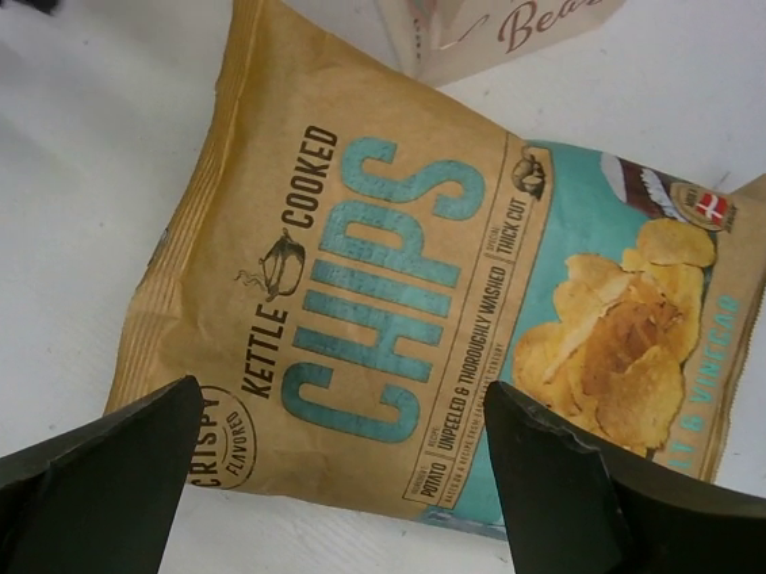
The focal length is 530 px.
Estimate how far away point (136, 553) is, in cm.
10.8
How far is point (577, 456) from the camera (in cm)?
9.1
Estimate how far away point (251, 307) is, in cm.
19.9
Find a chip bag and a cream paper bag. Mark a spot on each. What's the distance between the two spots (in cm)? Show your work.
Chip bag: pixel (371, 256), depth ~ 19.5 cm
Cream paper bag: pixel (447, 39), depth ~ 21.4 cm
Gap across the image ~ 9.6 cm
Depth gap = 21.4 - 19.5 = 1.9 cm
Total distance = sqrt(gap across the image**2 + depth gap**2) = sqrt(9.6**2 + 1.9**2) = 9.8 cm
